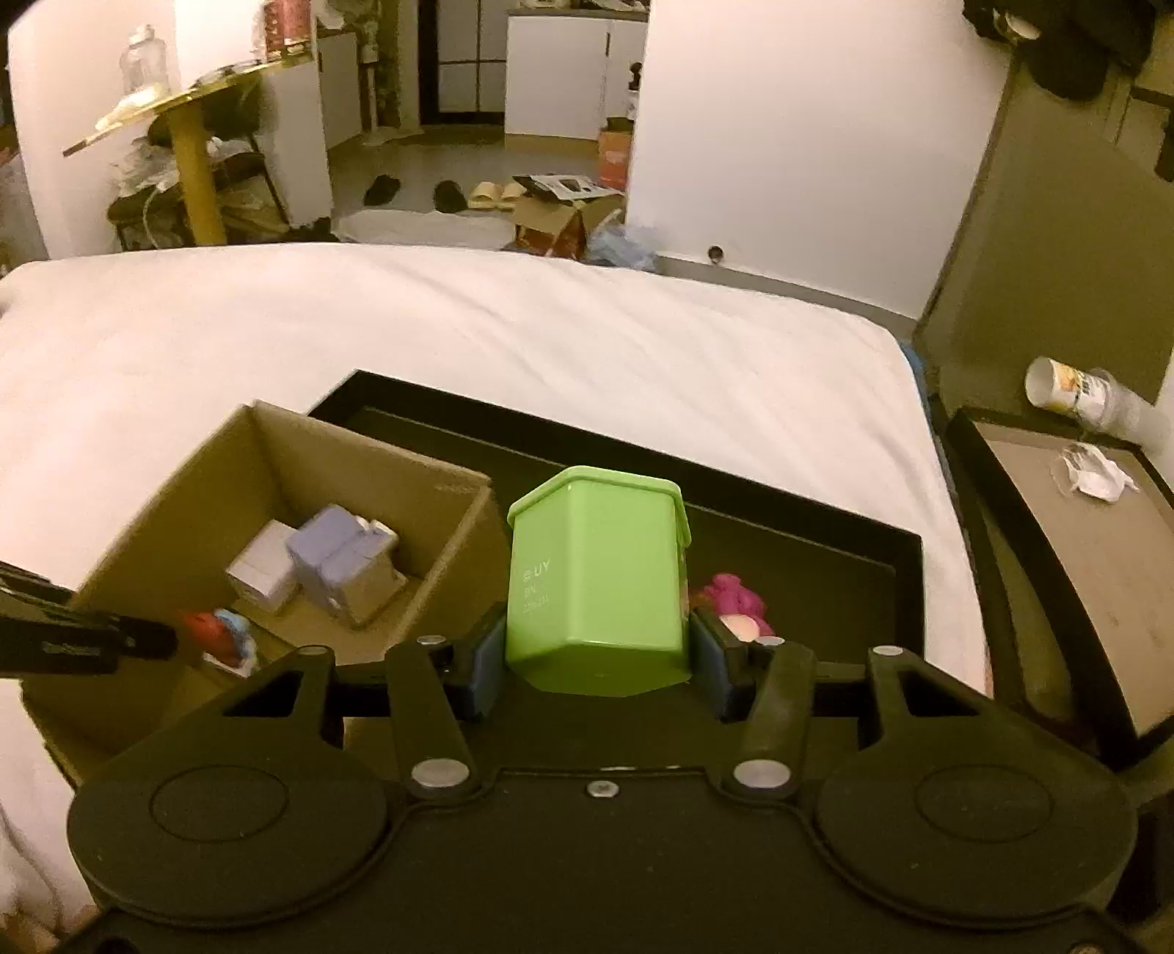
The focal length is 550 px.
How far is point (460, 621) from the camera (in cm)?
21.3
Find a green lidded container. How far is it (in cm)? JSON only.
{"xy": [599, 588], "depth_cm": 11.7}
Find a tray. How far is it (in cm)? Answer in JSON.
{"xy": [808, 528], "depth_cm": 33.9}
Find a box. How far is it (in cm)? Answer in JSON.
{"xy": [184, 499], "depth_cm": 21.9}
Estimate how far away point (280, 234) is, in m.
1.46
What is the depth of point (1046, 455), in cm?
47.1
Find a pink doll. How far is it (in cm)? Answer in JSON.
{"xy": [734, 599], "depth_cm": 27.8}
